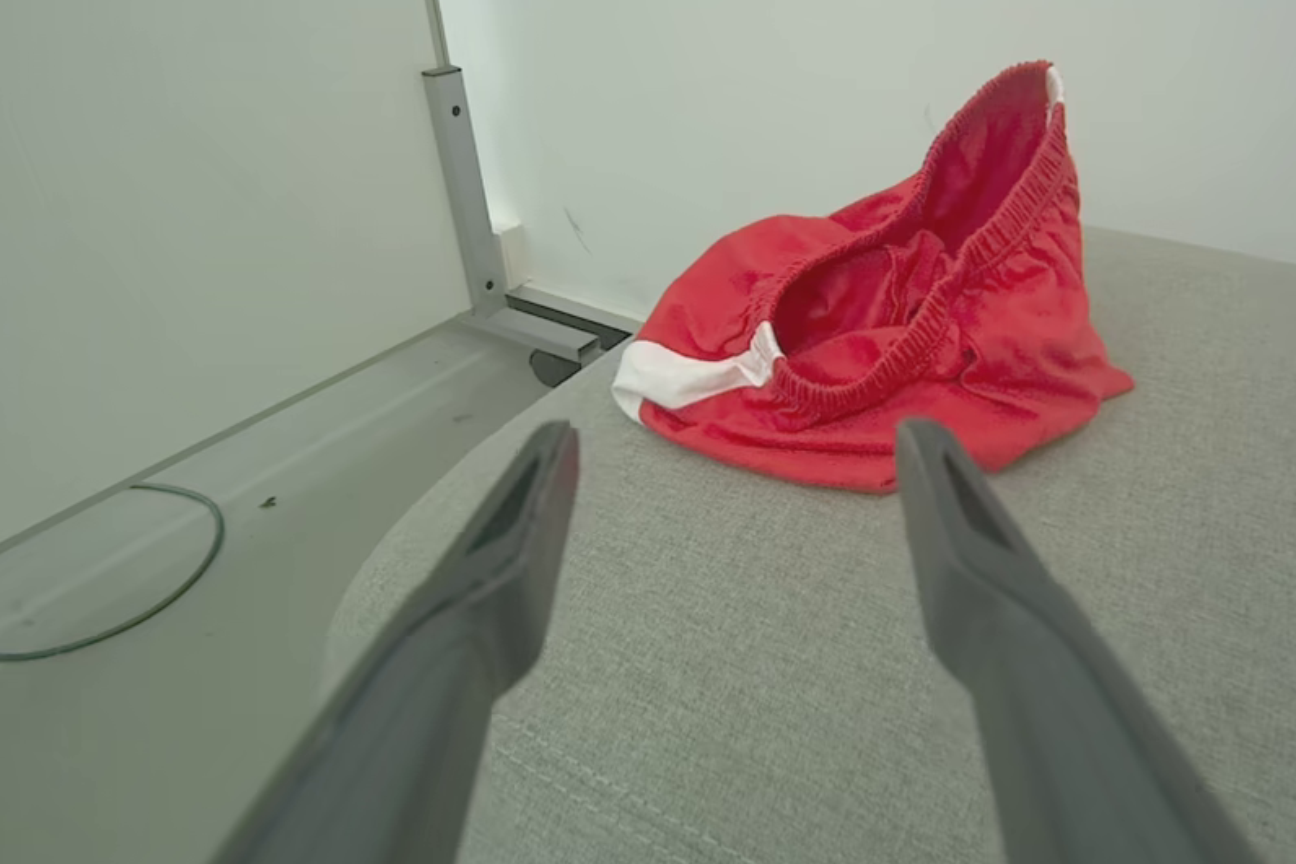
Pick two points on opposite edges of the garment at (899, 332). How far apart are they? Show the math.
Real size ≈ 18.6 cm
Endpoints: (700, 450), (1079, 226)
Size in the image = √((1079 - 700)² + (450 - 226)²) = 440 px
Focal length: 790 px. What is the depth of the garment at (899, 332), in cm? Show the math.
Distance = focal length · real size / size in the image = 790 · 18.6 / 440 = 33.4 cm
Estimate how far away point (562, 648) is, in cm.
26.8
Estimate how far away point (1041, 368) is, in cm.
29.7
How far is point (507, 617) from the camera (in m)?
0.081
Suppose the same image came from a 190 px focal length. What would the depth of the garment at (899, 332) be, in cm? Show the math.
Distance = focal length · real size / size in the image = 190 · 18.6 / 440 = 8.0 cm
